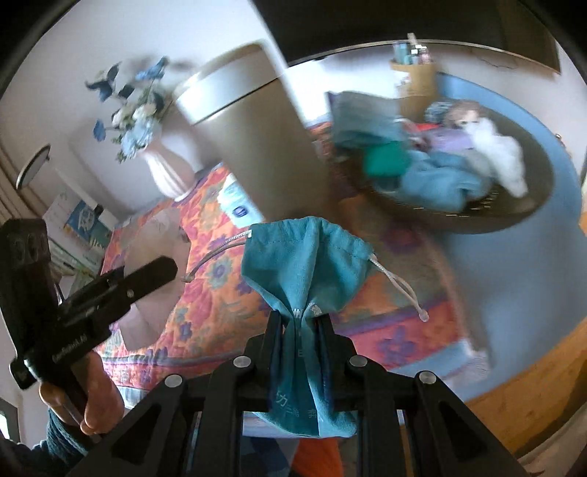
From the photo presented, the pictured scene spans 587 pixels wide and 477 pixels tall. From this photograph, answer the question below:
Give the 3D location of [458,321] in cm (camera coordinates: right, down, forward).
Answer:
(13.1, 5.2, 14.3)

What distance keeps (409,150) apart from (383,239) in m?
0.105

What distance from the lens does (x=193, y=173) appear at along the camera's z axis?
0.493m

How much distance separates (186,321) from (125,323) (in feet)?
0.499

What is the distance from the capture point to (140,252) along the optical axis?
125mm

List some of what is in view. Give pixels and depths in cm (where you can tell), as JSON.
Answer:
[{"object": "teal drawstring pouch", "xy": [305, 264], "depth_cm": 11.7}, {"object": "tall bin", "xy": [253, 139], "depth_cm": 12.5}, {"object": "dark basket", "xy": [528, 206]}]

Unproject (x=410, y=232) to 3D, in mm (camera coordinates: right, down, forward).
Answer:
(116, -26, 209)

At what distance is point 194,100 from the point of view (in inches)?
3.87

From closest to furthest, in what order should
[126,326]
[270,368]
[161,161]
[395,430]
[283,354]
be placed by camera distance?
[395,430]
[270,368]
[283,354]
[126,326]
[161,161]

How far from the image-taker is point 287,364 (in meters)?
0.093

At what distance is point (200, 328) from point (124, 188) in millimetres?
650

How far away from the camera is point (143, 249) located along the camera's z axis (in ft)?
0.420

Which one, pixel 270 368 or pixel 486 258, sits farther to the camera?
pixel 486 258

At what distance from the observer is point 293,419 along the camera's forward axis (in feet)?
0.282

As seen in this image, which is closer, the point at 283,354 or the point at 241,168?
the point at 283,354

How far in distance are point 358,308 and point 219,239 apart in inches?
9.27

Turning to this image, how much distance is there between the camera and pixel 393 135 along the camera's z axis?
0.666ft

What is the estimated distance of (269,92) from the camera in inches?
4.41
